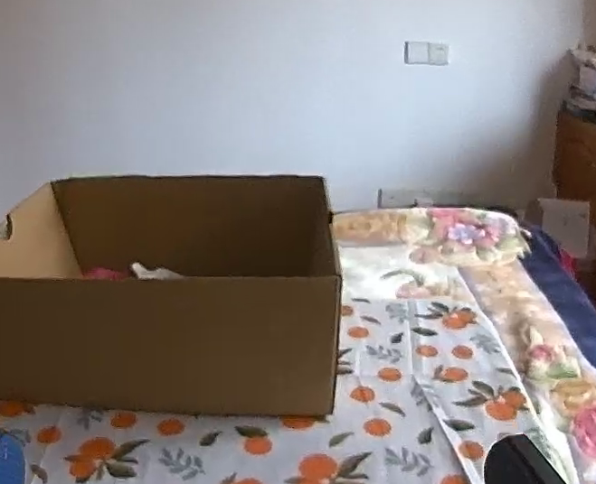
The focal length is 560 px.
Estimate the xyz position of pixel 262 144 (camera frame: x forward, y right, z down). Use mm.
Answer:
(2179, -136, -384)

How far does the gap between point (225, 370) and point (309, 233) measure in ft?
0.760

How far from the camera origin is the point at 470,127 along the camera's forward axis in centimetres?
215.8

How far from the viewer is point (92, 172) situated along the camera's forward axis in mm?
2203

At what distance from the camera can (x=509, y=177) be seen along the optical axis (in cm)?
223.7

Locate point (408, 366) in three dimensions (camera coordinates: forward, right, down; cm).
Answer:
(47.4, 9.8, 10.8)

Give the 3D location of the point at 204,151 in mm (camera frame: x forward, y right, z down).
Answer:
(2185, -368, -364)

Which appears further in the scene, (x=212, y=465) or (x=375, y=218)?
(x=375, y=218)

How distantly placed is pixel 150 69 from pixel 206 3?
0.339 metres

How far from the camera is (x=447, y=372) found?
466 millimetres

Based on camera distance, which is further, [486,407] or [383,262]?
[383,262]

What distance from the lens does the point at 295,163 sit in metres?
2.211

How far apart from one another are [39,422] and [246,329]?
0.617 feet

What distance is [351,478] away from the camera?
0.354 meters

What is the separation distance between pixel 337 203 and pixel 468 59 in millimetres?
797

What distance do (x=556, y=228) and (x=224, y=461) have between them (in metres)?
1.888

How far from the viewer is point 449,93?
82.82 inches

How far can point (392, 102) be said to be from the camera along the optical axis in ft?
6.949

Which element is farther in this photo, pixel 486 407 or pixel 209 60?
pixel 209 60

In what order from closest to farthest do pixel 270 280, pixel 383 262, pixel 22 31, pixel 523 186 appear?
pixel 270 280, pixel 383 262, pixel 22 31, pixel 523 186

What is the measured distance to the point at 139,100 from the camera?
2094mm

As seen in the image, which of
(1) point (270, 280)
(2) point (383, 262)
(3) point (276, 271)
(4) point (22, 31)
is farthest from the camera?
(4) point (22, 31)

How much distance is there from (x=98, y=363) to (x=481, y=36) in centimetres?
205.1
